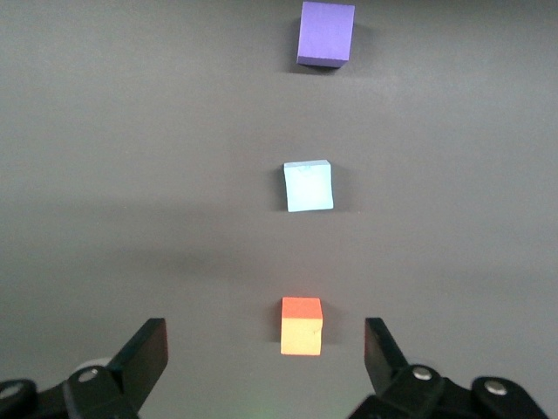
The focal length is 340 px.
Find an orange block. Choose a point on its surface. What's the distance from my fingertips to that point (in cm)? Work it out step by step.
Where the fingertips would meet: pixel (259, 333), depth ≈ 16.4 cm
Orange block: pixel (301, 313), depth ≈ 51.2 cm
Forward = object depth − fingertip depth = 51.2 − 16.4 = 34.8 cm
Right of the fingertips ≈ 4.1 cm
Down from the fingertips ≈ 9.7 cm
Straight-line distance = √(forward² + right² + down²) = √(34.8² + 4.1² + 9.7²) = 36.4 cm
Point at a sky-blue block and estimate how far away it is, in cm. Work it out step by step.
Location: (307, 178)
Edge pixels: (307, 162), (310, 209)
Size in pixels = √((310 − 307)² + (209 − 162)²) = 47 px
Physical size ≈ 6.5 cm
Depth = focal length × physical size ÷ size in pixels = 340 × 6.5 ÷ 47 = 47.0 cm
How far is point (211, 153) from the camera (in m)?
0.497
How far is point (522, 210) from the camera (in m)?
0.509
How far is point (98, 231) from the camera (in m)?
0.530
